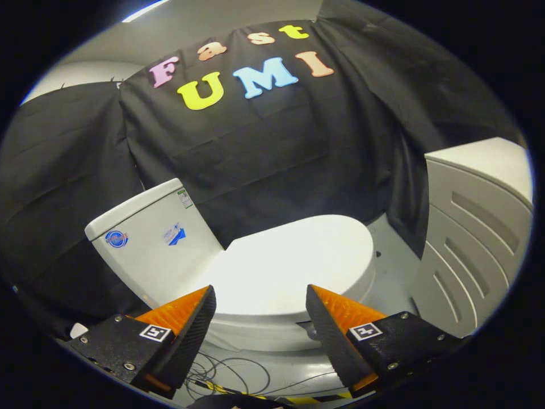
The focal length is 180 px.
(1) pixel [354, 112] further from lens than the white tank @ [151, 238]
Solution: yep
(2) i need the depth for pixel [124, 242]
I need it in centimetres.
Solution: Pixel [124, 242] sits about 30.0 cm away.
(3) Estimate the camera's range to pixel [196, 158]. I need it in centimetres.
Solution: The depth is 106.4 cm.
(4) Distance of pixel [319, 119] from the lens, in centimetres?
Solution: Roughly 98.2 cm from the viewpoint.
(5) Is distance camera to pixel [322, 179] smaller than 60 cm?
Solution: nope
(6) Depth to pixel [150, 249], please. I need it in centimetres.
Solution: Looks like 36.2 cm.
